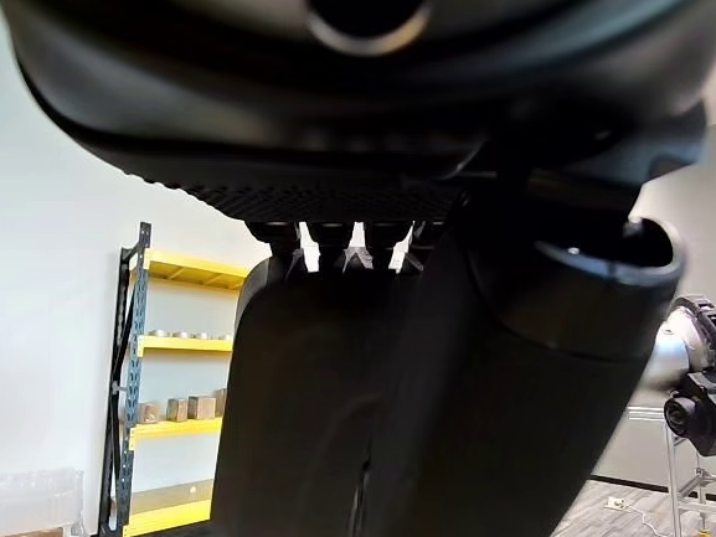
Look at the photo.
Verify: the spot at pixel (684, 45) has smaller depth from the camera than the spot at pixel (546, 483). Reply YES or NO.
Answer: YES.
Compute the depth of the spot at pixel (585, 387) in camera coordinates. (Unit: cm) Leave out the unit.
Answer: 5.9
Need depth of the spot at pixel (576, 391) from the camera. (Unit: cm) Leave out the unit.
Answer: 6.0
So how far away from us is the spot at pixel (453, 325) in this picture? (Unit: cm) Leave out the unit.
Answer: 6.2
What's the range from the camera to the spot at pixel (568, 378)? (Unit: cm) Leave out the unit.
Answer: 5.9
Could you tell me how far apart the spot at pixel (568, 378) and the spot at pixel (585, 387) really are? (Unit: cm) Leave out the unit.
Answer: 0.3
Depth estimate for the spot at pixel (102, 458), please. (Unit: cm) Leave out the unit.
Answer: 154.7
